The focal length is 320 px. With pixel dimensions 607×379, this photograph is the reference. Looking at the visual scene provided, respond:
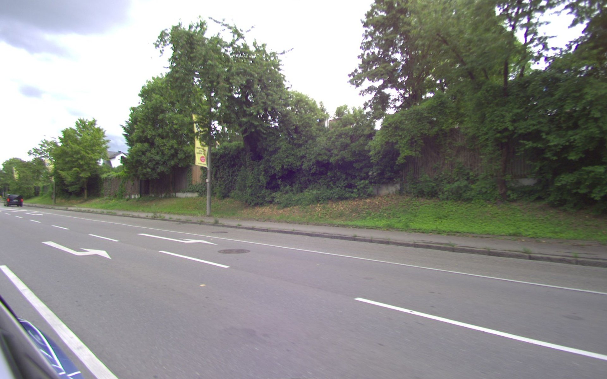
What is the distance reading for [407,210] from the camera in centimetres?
1453

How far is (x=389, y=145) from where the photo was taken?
663 inches

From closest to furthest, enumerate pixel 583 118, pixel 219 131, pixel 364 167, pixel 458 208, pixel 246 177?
pixel 583 118, pixel 458 208, pixel 364 167, pixel 219 131, pixel 246 177

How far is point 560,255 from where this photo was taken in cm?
765

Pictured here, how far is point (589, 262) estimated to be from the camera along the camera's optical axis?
23.9 ft

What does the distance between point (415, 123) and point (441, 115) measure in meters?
1.38

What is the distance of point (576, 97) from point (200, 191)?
26043 millimetres

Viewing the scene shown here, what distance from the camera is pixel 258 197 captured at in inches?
827

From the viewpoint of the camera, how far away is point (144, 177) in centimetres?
3082

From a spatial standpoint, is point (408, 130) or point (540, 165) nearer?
point (540, 165)

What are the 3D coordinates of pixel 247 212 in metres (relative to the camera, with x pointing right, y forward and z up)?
(-3.41, 20.83, -1.51)

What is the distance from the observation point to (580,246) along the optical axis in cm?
867

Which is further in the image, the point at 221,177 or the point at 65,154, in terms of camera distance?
the point at 65,154

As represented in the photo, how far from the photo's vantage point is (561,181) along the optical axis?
10.2m

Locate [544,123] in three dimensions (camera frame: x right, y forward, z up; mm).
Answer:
(8047, 10337, 2085)

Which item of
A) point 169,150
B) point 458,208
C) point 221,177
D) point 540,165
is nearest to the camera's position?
point 540,165

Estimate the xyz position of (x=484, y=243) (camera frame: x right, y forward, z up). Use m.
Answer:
(5.50, 9.34, -1.57)

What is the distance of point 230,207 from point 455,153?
49.3ft

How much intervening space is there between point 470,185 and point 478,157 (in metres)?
1.53

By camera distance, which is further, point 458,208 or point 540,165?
point 458,208

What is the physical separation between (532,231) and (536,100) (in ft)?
14.4

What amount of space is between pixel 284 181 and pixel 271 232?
7.94 m

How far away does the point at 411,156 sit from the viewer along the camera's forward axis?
16113 mm
